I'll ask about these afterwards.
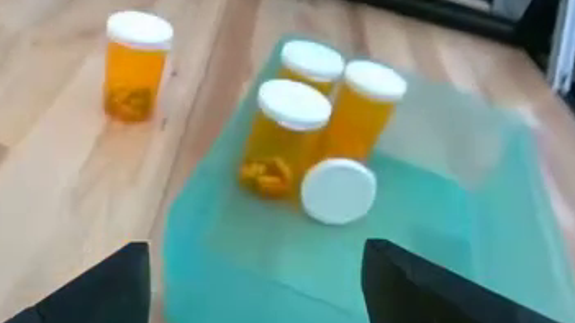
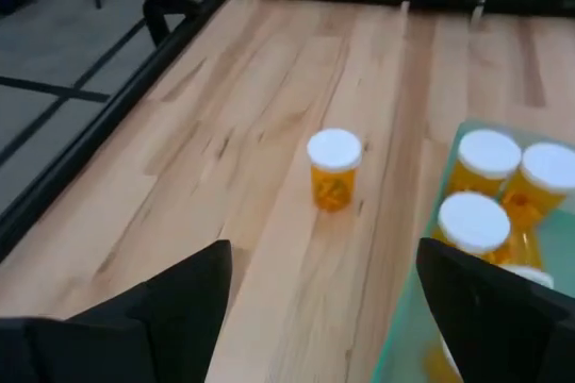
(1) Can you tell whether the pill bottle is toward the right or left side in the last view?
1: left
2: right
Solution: 2: right
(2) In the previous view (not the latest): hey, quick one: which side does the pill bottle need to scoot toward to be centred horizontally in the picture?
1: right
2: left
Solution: 1: right
